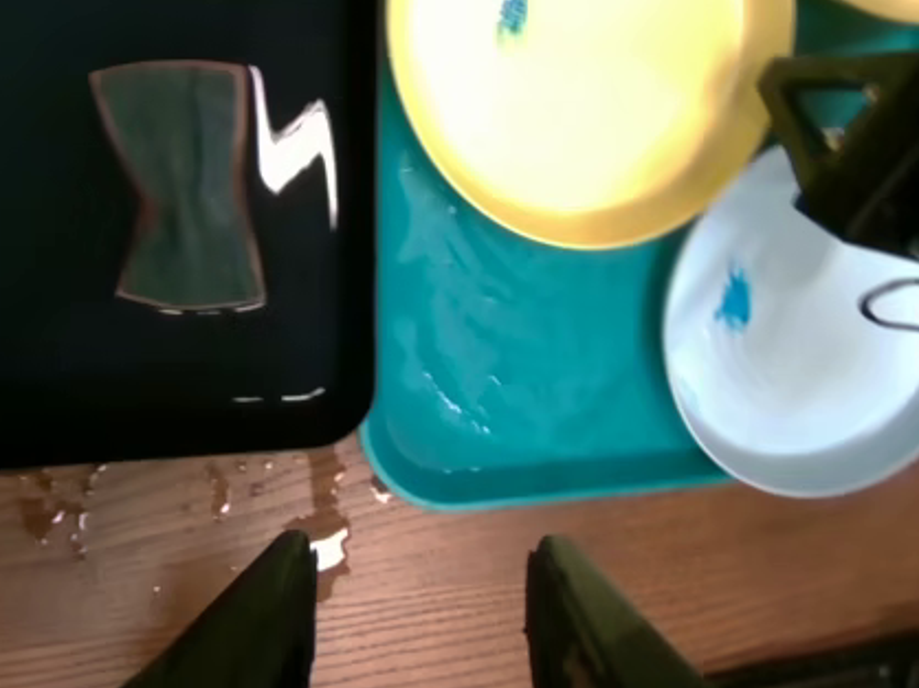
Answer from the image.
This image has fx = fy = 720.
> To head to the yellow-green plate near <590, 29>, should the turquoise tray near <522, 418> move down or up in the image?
up
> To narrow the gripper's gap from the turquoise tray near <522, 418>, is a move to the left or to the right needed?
right
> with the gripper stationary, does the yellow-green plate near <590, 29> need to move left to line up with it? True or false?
True.
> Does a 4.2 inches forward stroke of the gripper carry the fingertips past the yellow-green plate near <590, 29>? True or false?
False.
